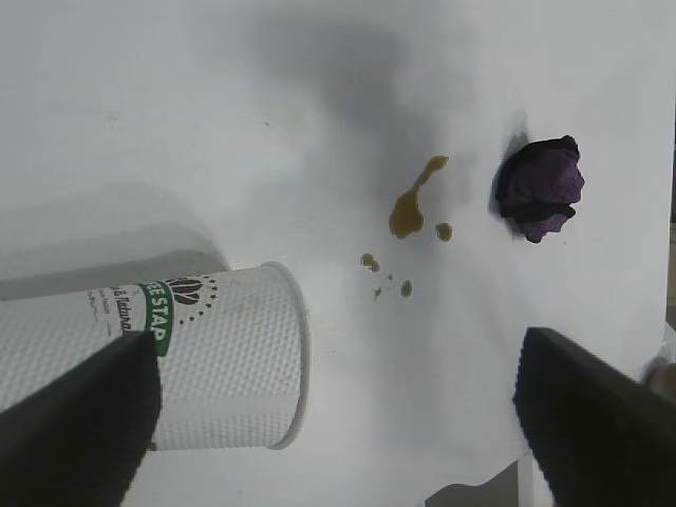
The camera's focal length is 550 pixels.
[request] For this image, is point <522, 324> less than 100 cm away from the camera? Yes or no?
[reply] Yes.
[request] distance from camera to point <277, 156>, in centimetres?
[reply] 33.5 cm.
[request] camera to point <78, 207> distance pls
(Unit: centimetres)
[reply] 26.5 cm.
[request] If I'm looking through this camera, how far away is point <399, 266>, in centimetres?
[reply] 39.6 cm.
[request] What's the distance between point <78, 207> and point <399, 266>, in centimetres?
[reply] 21.7 cm.
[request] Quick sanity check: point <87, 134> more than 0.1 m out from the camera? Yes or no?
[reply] Yes.
